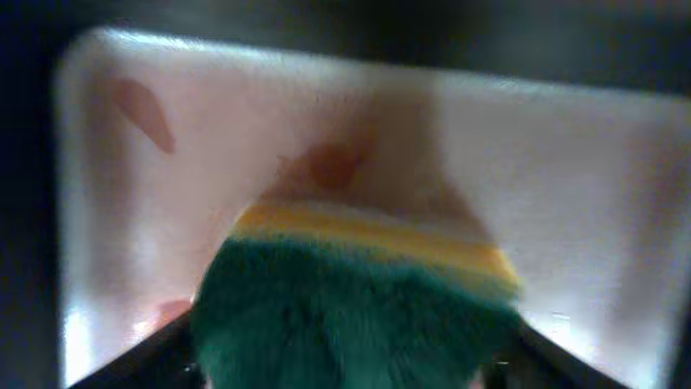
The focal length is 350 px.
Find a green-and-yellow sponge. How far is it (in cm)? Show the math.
Position in the image: (351, 300)
Edge pixels: (198, 296), (511, 296)
Span in the image = 511 - 198 = 313 px
True span ≈ 6.7 cm
Distance from the camera = focal length · true span / span in the image = 350 · 6.7 / 313 = 7.5 cm
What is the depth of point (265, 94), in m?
0.095
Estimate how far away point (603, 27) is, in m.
0.087
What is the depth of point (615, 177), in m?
0.095
